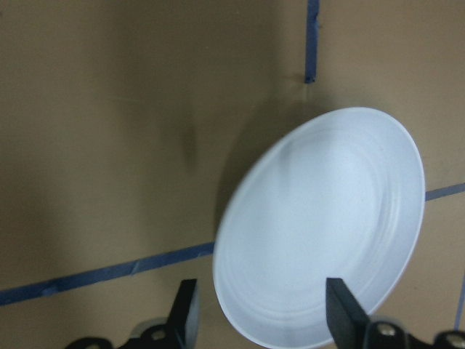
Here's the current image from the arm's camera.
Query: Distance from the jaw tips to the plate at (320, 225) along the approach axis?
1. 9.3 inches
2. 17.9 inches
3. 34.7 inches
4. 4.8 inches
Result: 4
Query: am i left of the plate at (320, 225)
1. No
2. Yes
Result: 2
